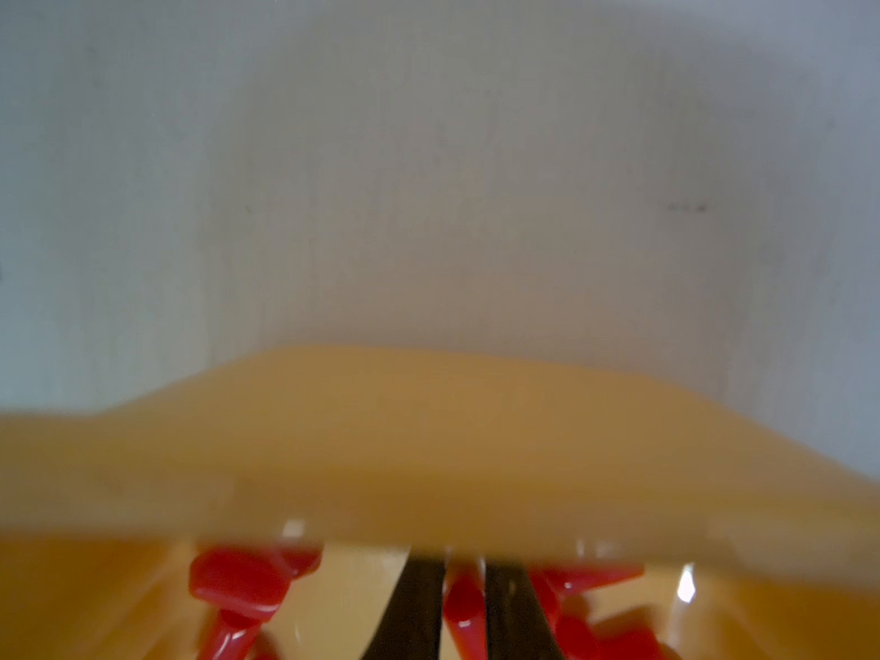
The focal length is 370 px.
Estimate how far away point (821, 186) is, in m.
0.083
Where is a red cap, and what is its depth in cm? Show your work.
Position in the image: (237, 579)
Edge pixels: (190, 565), (284, 597)
Apparent span = √((284 - 190)² + (597 - 565)²) = 99 px
Physical span ≈ 2.4 cm
Distance = focal length × physical span / apparent span = 370 × 2.4 / 99 = 9.0 cm
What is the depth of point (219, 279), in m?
0.084
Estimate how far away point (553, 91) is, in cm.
7.7
